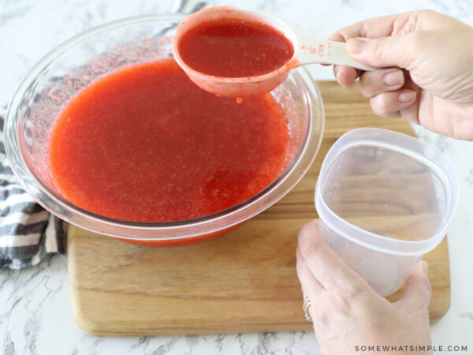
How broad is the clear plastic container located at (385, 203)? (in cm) 11.0 centimeters.
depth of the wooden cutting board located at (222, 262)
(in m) 0.584 meters.
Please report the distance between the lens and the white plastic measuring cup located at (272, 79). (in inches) 21.0 inches.
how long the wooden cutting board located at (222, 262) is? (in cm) 29.4 centimeters.
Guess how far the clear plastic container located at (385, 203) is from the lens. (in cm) 60.3 centimeters.
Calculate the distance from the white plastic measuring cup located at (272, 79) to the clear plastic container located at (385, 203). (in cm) 14.8 centimeters.
